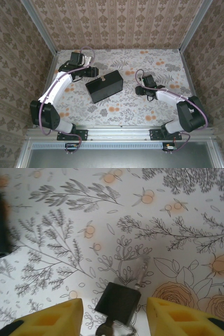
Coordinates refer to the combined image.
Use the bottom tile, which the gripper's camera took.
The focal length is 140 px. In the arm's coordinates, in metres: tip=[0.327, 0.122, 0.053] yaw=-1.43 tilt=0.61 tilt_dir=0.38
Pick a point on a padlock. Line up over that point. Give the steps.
Padlock: pixel (118, 302)
Going straight down, the gripper lands at: (117, 299)
Gap right in the image ≈ 0.001 m
Gap up in the image ≈ -0.002 m
Image right, in the arm's axes = (cos(yaw), sin(yaw)) = (cos(-1.43), sin(-1.43)) = (0.140, -0.990)
Image up, in the arm's axes = (-sin(yaw), cos(yaw)) = (0.990, 0.140)
Move = gap right × image right + gap up × image up = 0.001 × (0.140, -0.990) + (-0.002) × (0.990, 0.140) = (-0.002, -0.001) m
New position = tip + move = (0.327, 0.122) + (-0.002, -0.001) = (0.325, 0.121) m
Distance to move = √((-0.002)² + (-0.001)²) = 0.002 m
Lined up to begin with (within 0.02 m)? 0.002 < 0.02, so yes
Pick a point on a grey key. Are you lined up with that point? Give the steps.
Grey key: pixel (104, 329)
Going straight down, the gripper lands at: (117, 299)
Gap right in the image ≈ -0.013 m
Gap up in the image ≈ -0.026 m
Image right, in the arm's axes = (cos(yaw), sin(yaw)) = (cos(-1.43), sin(-1.43)) = (0.140, -0.990)
Image up, in the arm's axes = (-sin(yaw), cos(yaw)) = (0.990, 0.140)
Move = gap right × image right + gap up × image up = -0.013 × (0.140, -0.990) + (-0.026) × (0.990, 0.140) = (-0.028, 0.009) m
New position = tip + move = (0.327, 0.122) + (-0.028, 0.009) = (0.299, 0.131) m
Distance to move = √((-0.028)² + 0.009²) = 0.029 m
Lined up (within 0.02 m)? 0.029 ≥ 0.02, so no
